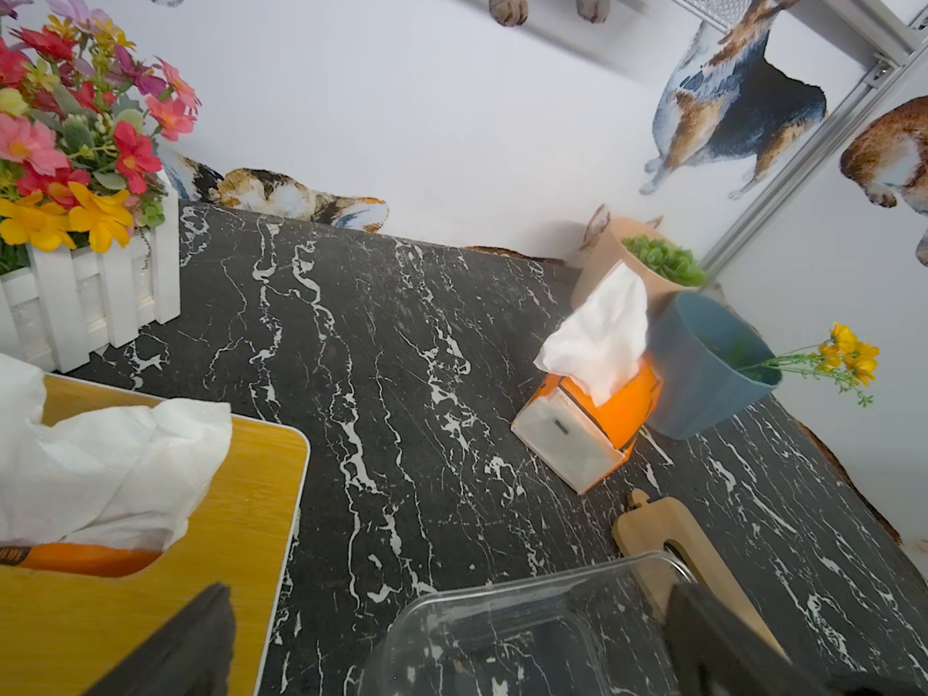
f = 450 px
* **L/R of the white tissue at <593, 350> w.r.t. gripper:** right
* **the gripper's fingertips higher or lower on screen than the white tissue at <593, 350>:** lower
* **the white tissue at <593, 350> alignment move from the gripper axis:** right 133 mm / down 107 mm
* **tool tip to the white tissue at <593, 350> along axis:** 330 mm
